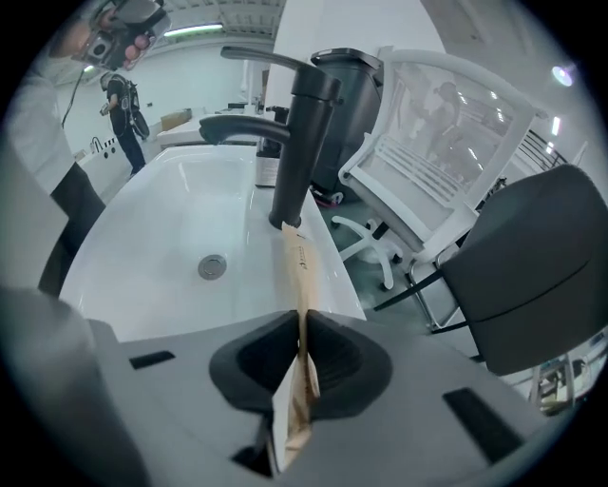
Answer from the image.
Prompt: how far away is the surface at <222, 131> from the camera in this shot
Use metres.
Response: 0.097m

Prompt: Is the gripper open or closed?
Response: Closed, on a thin tan item.

Prompt: Need depth of the black faucet seen at <298, 133> from the camera. Use metres.
Response: 0.112m

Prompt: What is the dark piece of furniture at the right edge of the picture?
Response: A chair.

Prompt: From this vantage point, how far off is the drain seen at <212, 267>, in metres?
Response: 0.256m

Prompt: Say the depth of the surface at <275, 176>. Use metres.
Response: 0.232m

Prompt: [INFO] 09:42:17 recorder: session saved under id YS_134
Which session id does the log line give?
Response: YS_134

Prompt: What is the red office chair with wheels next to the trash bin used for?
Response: The wheeled chair is white and grey, not red.

